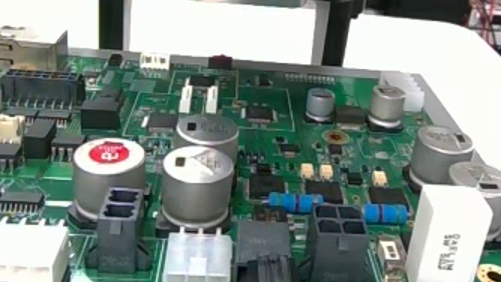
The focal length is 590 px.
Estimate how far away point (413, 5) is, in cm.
245.3
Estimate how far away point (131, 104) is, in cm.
21.7
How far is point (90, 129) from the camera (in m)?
0.20
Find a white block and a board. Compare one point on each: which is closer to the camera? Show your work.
White block: at (449, 242), depth ≈ 13.8 cm
Board: at (141, 95), depth ≈ 22.5 cm
Depths: 13.8 < 22.5
Closer to the camera: white block
